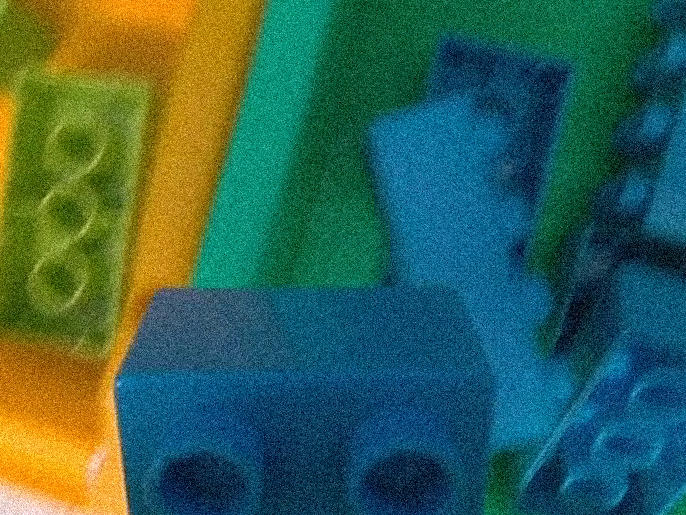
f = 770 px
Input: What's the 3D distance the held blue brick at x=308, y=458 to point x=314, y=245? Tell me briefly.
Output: That's roughly 13.2 cm.
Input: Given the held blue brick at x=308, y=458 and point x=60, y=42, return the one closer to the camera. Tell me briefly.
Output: The held blue brick at x=308, y=458.
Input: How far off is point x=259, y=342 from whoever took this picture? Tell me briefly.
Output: It's about 6.7 cm away.
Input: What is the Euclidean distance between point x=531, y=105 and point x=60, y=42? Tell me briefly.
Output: Approximately 12.0 cm.
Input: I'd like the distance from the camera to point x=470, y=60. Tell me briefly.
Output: The depth is 17.9 cm.
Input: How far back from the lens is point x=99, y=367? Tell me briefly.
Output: The camera is 19.3 cm from point x=99, y=367.
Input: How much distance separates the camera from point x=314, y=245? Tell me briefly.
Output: About 19.5 cm from the camera.
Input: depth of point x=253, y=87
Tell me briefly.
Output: About 12.3 cm from the camera.
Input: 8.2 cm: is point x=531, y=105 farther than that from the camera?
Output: Yes
